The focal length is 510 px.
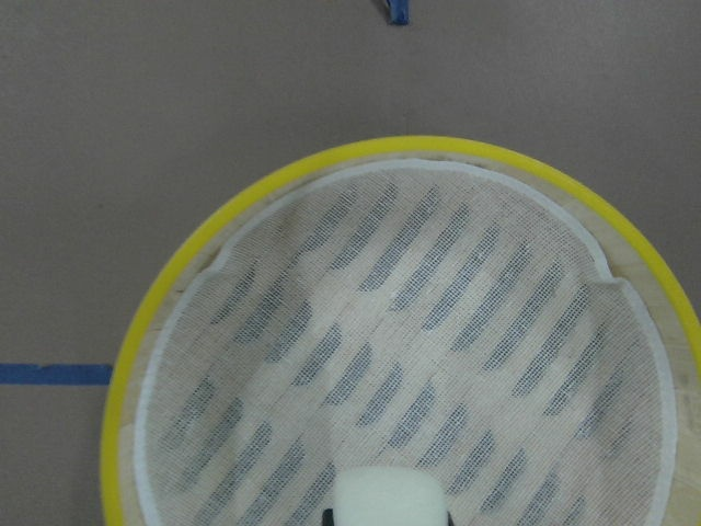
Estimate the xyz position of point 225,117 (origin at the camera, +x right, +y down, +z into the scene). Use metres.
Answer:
(-0.062, -0.073, 0.253)

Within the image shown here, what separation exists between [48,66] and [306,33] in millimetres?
130

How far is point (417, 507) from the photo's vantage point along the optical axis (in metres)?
0.128

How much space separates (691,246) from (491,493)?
0.509ft

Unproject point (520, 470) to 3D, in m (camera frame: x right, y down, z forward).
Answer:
(0.073, 0.088, 0.217)

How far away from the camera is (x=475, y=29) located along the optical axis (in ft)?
0.848

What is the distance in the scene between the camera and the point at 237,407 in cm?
21.4

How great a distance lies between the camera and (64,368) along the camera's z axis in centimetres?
24.1

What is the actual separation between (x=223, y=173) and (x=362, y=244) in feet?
0.269

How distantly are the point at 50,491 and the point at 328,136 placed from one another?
214mm

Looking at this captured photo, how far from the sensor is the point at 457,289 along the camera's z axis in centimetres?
22.2

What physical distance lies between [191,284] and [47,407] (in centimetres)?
10.6

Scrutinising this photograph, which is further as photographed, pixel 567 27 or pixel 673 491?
pixel 567 27

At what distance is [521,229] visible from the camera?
21.9 cm

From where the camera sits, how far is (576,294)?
220 mm

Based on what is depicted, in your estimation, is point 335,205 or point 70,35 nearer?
point 335,205

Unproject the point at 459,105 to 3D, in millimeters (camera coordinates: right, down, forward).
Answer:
(55, -80, 255)

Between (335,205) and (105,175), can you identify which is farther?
(105,175)

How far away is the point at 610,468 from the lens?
21.5 centimetres

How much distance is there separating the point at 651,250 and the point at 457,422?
0.341 feet

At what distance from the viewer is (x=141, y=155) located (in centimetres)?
25.0
